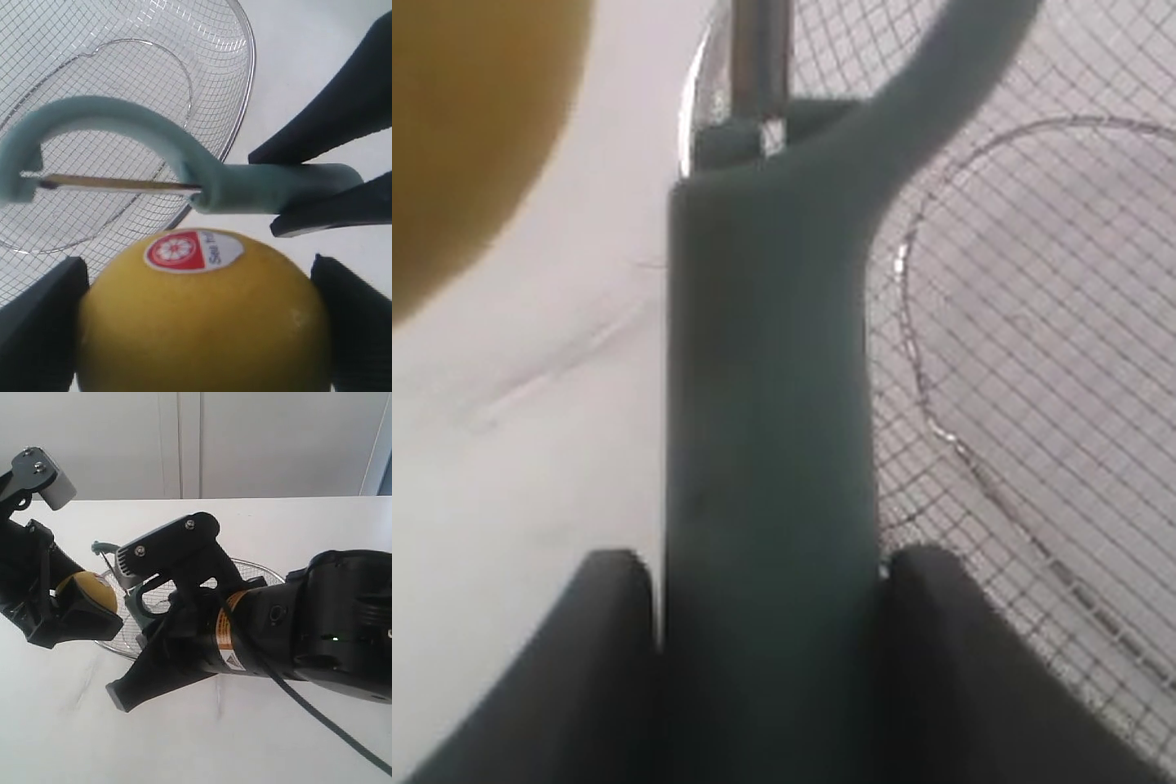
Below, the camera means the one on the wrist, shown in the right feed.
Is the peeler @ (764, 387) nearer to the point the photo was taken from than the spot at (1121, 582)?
Yes.
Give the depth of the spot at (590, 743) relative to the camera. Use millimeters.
88 millimeters.
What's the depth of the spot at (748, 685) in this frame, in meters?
0.100 meters.
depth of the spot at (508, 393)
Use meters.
0.313 meters.
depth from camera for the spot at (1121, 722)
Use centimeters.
27.8 centimeters.
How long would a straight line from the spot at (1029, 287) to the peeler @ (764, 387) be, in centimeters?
23.0 centimeters.
